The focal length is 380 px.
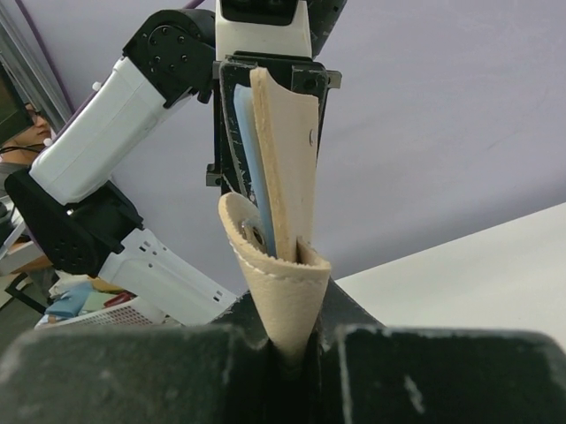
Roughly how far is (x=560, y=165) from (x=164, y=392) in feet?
2.813

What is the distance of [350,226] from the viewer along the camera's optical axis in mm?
770

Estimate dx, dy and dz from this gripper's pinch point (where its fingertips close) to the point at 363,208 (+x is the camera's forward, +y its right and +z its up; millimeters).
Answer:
(602, 156, 25)

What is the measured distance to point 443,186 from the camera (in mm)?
724

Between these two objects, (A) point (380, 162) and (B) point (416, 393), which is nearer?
(B) point (416, 393)

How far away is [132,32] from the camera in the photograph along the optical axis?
0.639 m

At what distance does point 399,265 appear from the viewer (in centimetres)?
72.8

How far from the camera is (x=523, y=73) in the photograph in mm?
633

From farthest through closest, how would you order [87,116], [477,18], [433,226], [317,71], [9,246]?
[433,226] > [477,18] > [9,246] > [87,116] > [317,71]

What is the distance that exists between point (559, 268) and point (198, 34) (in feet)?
1.951

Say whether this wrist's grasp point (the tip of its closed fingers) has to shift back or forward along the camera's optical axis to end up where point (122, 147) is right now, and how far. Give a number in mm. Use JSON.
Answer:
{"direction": "forward", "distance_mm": 221}

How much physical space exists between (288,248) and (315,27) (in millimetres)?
252

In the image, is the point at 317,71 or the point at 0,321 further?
the point at 0,321

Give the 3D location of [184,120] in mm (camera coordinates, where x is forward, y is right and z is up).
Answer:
(699, -177, 165)

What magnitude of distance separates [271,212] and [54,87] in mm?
747

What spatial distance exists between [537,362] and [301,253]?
58 millimetres

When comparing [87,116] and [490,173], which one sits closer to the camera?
[87,116]

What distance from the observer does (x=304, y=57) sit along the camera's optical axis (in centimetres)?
23.9

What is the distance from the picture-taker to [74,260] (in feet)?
1.385

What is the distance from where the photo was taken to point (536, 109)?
655mm

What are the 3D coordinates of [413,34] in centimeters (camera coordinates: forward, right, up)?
(62.0, 21.6, 29.3)

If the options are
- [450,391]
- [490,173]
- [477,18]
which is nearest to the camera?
[450,391]

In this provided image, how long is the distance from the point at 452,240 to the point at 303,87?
1.993 ft

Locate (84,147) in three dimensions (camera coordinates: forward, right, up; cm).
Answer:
(37.5, -19.0, 6.2)

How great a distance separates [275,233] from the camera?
3.21 inches

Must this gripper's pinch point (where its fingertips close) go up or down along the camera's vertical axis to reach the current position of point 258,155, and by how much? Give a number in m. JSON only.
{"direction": "up", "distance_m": 0.029}

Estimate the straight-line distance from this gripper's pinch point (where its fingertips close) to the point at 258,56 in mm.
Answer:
144
